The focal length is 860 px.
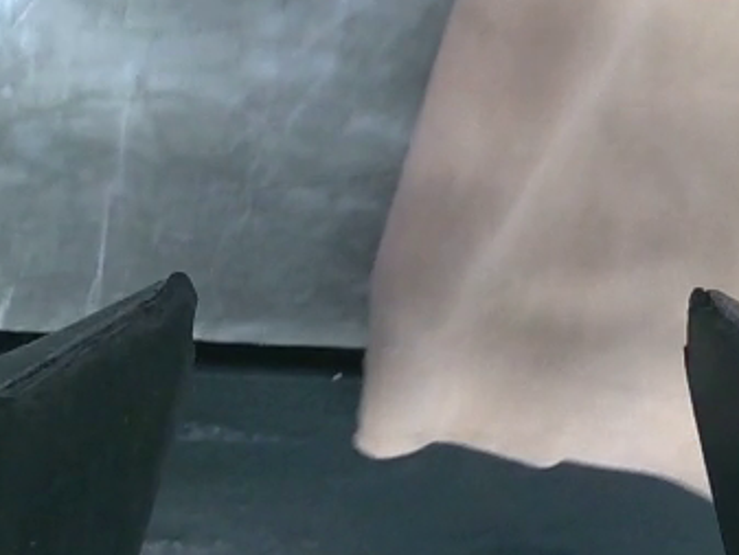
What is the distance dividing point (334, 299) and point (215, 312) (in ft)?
0.08

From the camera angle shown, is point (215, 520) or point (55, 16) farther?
point (215, 520)

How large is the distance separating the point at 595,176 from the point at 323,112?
0.06m

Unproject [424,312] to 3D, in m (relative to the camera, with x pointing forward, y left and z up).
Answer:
(0.194, -0.013, -0.008)

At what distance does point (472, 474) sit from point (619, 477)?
43 millimetres

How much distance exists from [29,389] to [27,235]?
0.08 meters

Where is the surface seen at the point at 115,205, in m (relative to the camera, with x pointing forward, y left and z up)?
(0.177, 0.050, 0.015)

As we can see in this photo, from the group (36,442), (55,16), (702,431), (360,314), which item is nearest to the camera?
(36,442)

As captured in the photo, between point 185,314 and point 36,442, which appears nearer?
point 36,442

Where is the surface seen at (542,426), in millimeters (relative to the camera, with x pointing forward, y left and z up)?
(209, -42, -36)

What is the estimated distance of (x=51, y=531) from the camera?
4.29 inches

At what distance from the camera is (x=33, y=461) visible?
10.4cm

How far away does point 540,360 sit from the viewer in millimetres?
205

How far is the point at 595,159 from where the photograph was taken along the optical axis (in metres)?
0.19

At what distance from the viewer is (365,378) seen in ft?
0.65

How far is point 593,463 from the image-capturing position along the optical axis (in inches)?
8.42

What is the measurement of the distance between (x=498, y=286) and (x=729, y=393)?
8.2 centimetres

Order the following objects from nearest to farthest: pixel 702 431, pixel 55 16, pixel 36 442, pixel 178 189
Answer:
pixel 36 442, pixel 702 431, pixel 55 16, pixel 178 189

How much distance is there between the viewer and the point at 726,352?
122 mm

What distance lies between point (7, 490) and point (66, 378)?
0.052 feet

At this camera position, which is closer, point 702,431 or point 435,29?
point 702,431

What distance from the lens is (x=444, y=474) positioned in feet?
0.73

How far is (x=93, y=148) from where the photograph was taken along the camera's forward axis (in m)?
0.17
